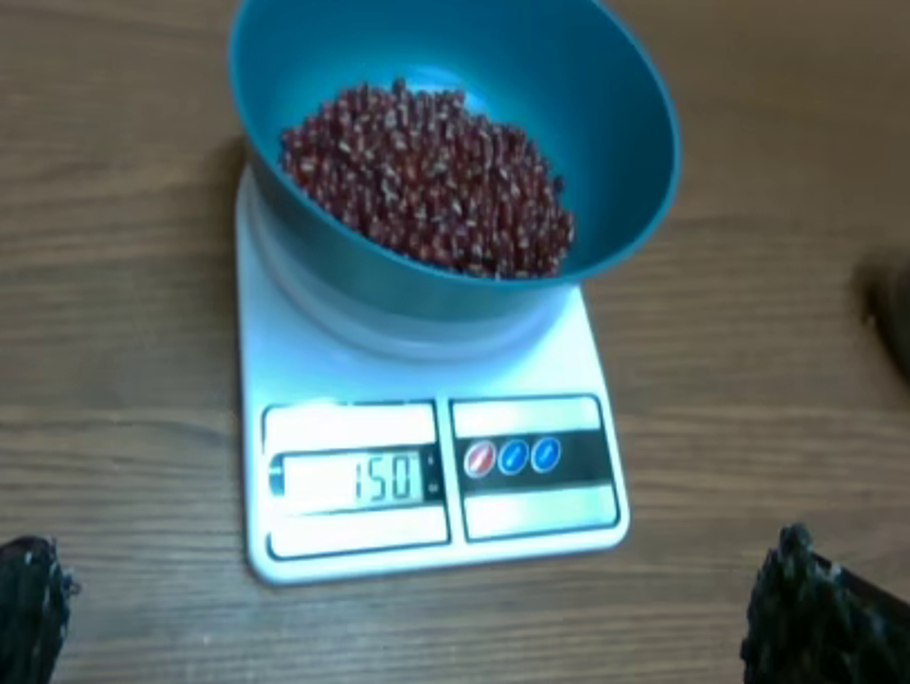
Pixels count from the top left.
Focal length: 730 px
how far do the fingers have to go forward to get to the white scale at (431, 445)
A) 16 cm
B) 29 cm
A)
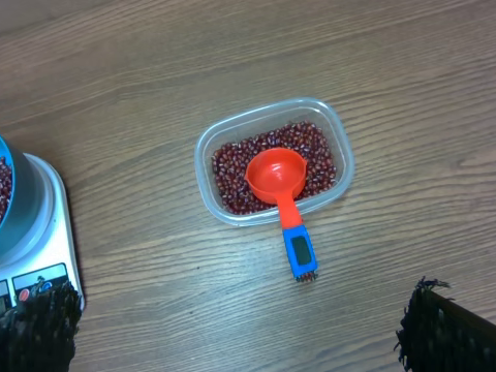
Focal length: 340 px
how far do the fingers have to go forward to get to the orange scoop at (275, 176)
A) 28 cm
B) 14 cm
C) 7 cm
D) 3 cm
A)
